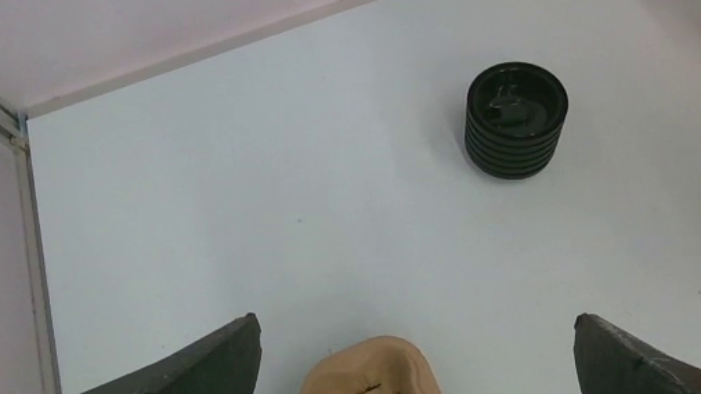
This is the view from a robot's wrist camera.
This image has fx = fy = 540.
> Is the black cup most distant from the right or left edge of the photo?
Left.
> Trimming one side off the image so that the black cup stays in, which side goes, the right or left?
Left.
